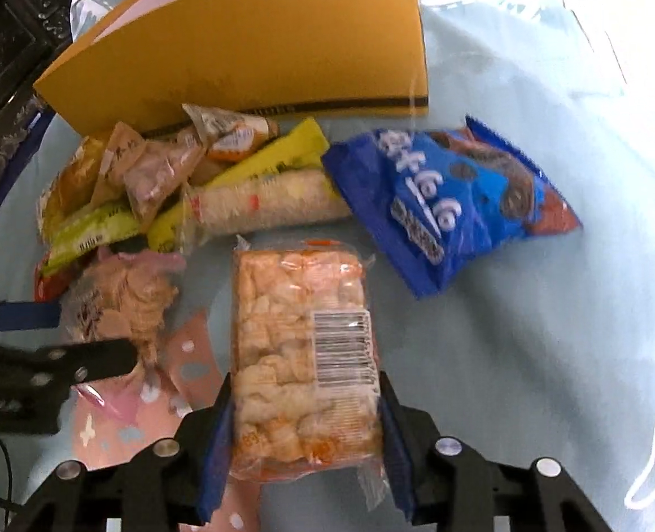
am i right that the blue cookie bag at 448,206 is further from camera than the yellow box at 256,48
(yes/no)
no
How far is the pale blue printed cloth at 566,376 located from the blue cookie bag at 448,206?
My estimate is 8.8 centimeters.
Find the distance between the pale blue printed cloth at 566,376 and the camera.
Its depth is about 11.6 centimeters.
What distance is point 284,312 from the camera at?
It's about 10.7 centimeters away.
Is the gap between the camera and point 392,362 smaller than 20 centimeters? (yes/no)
yes
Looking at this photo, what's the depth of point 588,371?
Approximately 11.3 centimeters.
